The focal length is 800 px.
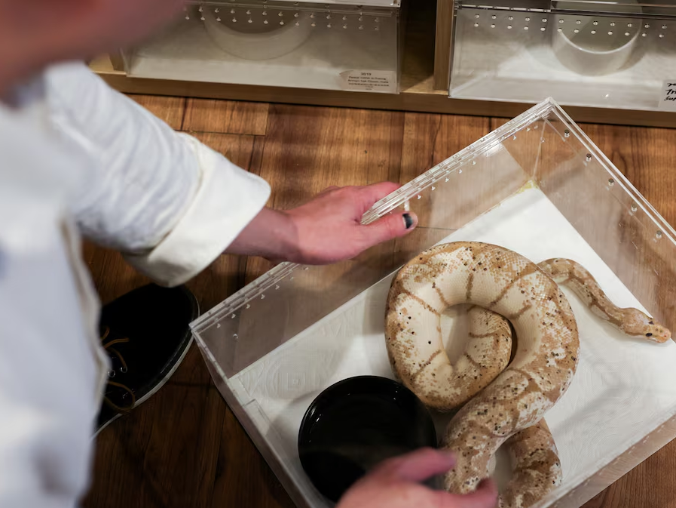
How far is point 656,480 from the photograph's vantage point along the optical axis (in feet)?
3.25

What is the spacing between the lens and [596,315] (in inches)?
39.7

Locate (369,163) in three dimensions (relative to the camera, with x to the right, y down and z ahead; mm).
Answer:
(49, -139, 1220)

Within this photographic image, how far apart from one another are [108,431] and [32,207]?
2.36 feet

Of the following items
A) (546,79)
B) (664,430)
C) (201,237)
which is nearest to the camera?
(201,237)

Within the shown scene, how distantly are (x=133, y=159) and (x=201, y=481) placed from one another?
54 centimetres

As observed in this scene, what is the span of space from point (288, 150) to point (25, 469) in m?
0.86

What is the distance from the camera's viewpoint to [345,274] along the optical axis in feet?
3.33

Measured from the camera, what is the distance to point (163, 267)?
2.35 feet

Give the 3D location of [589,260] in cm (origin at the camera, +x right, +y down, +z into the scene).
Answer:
(34, 1, 105)

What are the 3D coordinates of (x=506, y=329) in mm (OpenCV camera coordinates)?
(201, 90, 949)

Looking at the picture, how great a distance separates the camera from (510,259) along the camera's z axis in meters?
0.95

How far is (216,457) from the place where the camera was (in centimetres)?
104

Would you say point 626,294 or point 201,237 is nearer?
point 201,237

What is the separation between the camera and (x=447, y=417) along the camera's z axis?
95 centimetres

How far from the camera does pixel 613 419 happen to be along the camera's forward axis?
0.96 metres

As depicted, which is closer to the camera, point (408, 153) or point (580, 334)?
point (580, 334)

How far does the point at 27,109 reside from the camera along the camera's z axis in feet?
1.48

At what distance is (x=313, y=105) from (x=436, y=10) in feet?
0.82

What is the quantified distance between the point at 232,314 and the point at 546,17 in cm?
61

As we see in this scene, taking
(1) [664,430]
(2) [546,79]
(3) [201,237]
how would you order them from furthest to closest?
(2) [546,79] → (1) [664,430] → (3) [201,237]

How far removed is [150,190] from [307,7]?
0.54 metres

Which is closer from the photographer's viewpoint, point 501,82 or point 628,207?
point 628,207
